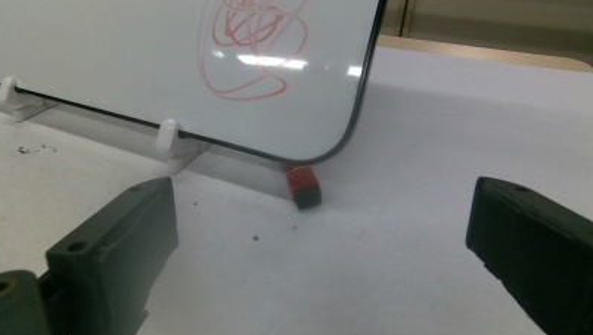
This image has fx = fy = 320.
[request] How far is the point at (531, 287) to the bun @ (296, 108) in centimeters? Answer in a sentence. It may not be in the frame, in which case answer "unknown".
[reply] unknown
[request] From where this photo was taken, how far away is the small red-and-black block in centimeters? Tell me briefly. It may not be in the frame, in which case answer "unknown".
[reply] Around 18.1 centimetres.
